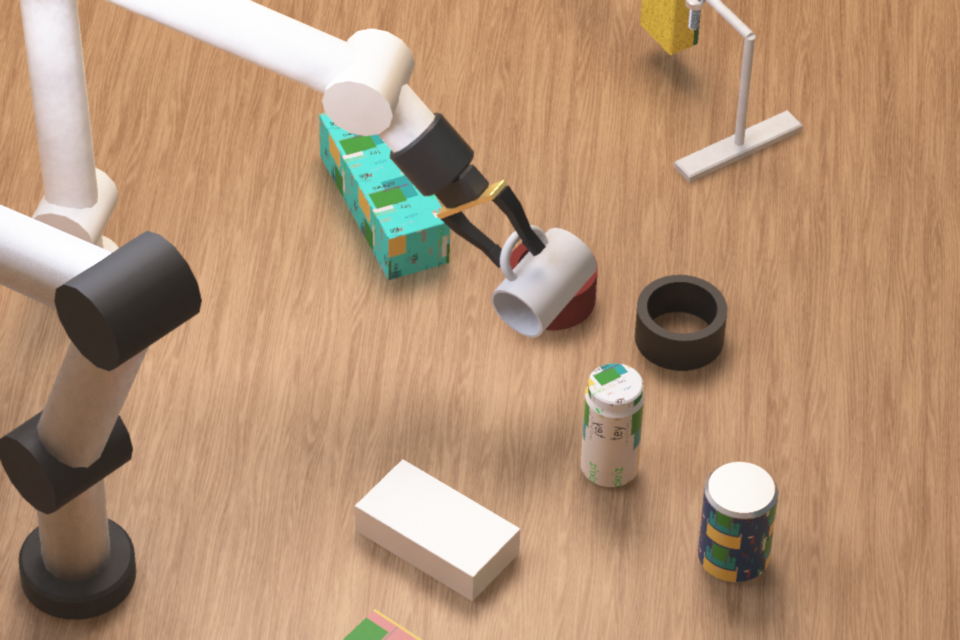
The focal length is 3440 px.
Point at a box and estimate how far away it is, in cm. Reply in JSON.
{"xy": [437, 529], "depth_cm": 347.9}
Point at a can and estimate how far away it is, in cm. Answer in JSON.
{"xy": [737, 521], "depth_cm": 341.6}
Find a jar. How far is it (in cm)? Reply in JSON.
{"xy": [612, 425], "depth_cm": 349.6}
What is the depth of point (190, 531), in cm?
352.3
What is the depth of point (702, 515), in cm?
346.0
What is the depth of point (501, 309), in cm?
355.2
